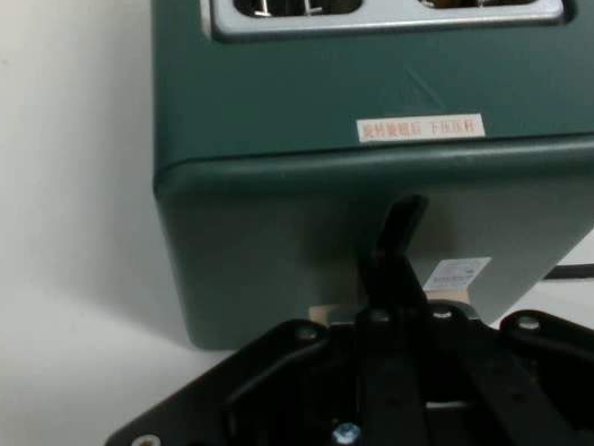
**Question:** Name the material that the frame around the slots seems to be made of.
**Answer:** Shiny metal

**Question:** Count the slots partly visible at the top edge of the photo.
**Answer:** Two slots

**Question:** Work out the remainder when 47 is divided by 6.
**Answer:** The remainder is 5.

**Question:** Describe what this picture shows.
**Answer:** A black robotic gripper is positioned at the end of a dark green toaster that sits on a white surface.

**Question:** Estimate the extra distance from the camera to pixel <574, 293> compared with pixel <577, 103>. (in cm) Return JSON.
**Answer:** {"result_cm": 15.5}

**Question:** How distant is the toaster at <390, 180> from pixel <132, 160> (cm)? Return JSON.
**Answer:** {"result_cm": 20.3}

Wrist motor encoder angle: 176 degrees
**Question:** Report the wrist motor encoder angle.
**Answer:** The wrist motor encoder angle is 176 degrees.

